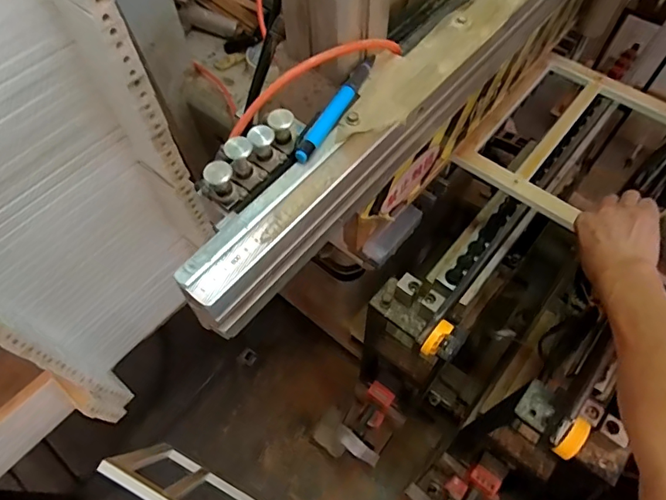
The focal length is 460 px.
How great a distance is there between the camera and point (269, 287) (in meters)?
0.36

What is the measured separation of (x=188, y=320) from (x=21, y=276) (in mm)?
1063

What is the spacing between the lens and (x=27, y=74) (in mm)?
444

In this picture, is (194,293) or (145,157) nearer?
(194,293)

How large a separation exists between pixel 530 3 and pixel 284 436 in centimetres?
136.4

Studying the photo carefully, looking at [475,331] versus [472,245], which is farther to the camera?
[475,331]

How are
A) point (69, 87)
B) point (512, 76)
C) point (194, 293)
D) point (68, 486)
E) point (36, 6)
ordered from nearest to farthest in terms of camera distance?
point (194, 293) < point (36, 6) < point (69, 87) < point (512, 76) < point (68, 486)

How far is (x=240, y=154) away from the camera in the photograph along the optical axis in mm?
309

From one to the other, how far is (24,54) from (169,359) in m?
1.32

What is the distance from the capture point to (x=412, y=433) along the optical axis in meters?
1.39

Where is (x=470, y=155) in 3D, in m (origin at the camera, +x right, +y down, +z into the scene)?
(0.191, -0.131, 0.643)

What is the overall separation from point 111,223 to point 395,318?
41.6cm

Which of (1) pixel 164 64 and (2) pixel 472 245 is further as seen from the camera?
(1) pixel 164 64

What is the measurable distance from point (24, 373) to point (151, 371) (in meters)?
0.71

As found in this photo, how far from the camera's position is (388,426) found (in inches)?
43.51

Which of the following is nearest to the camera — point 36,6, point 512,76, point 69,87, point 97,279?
point 36,6

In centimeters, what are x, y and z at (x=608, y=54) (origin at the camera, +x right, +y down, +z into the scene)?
(63.6, -45.1, 106.9)

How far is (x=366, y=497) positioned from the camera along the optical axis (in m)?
1.37

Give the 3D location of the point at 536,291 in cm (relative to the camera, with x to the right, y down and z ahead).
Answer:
(69.0, 14.2, 157.6)

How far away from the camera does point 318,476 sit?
1.42 meters

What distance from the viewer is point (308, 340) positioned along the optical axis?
1578mm

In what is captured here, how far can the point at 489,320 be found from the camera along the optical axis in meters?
1.60

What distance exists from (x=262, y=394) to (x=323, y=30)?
133.3 cm
